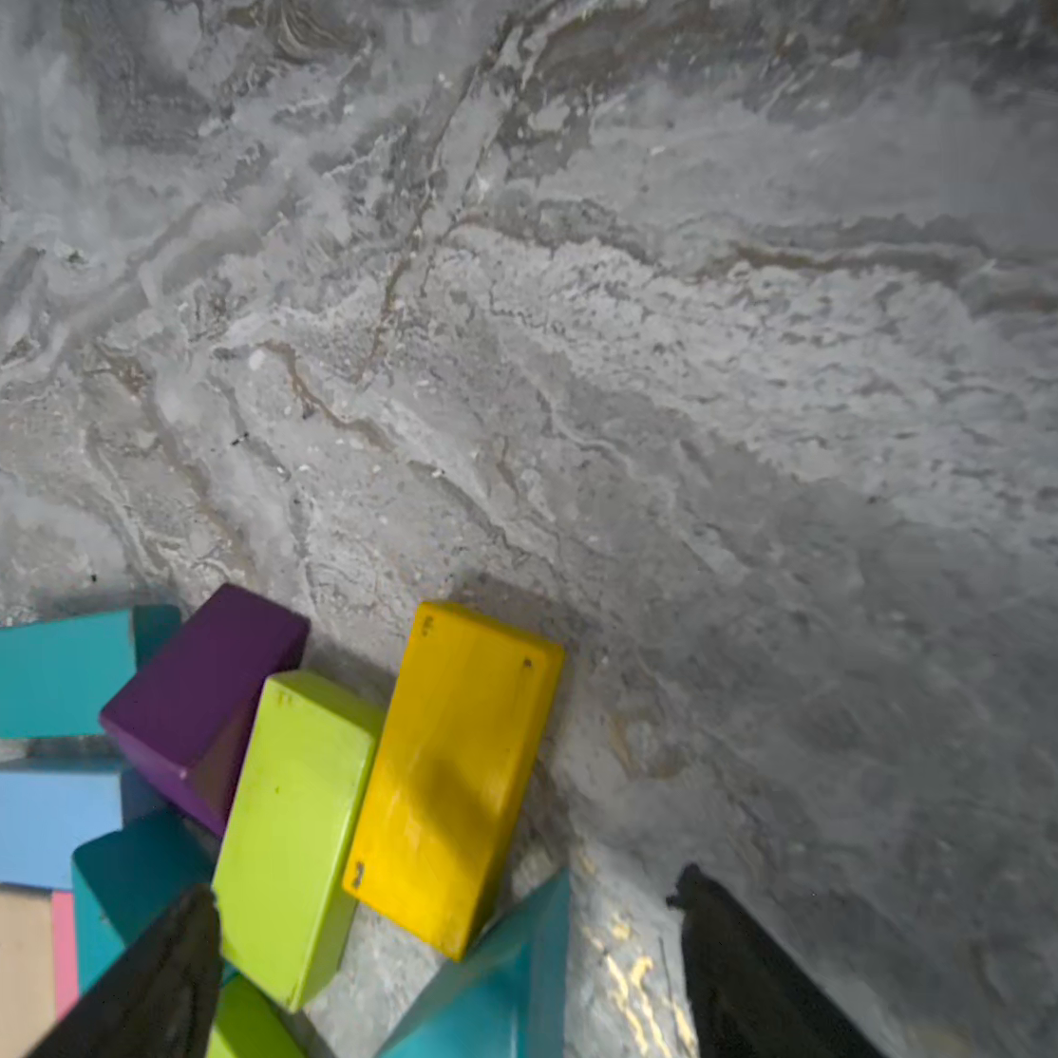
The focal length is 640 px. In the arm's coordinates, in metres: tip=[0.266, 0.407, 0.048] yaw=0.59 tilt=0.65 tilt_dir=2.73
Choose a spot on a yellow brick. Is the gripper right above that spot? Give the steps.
Yellow brick: at (461, 770)
Spot straight below the gripper: (514, 855)
Gap right in the picture ≈ -0.009 m
Gap up in the picture ≈ 0.015 m
Picture right, in the arm's axes = (cos(yaw), sin(yaw)) = (cos(0.59), sin(0.59)) = (0.831, 0.556)
Picture up, in the arm's axes = (-sin(yaw), cos(yaw)) = (-0.556, 0.831)
Move = gap right * picture right + gap up * picture up = -0.009 * (0.831, 0.556) + 0.015 * (-0.556, 0.831) = (-0.016, 0.007) m
New position = tip + move = (0.266, 0.407) + (-0.016, 0.007) = (0.250, 0.414) m
Length of the move = sqrt((-0.016)^2 + 0.007^2) = 0.017 m
Lined up (within 0.02 m)? 0.017 < 0.02, so yes
